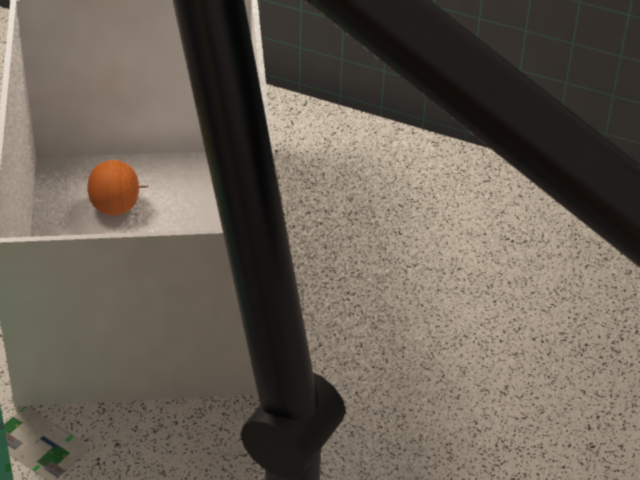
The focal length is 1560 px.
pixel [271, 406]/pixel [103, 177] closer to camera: Pixel [271, 406].
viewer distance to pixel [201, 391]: 1.53 m.
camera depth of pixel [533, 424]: 1.53 m.
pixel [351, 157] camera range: 1.81 m.
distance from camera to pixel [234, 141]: 1.08 m.
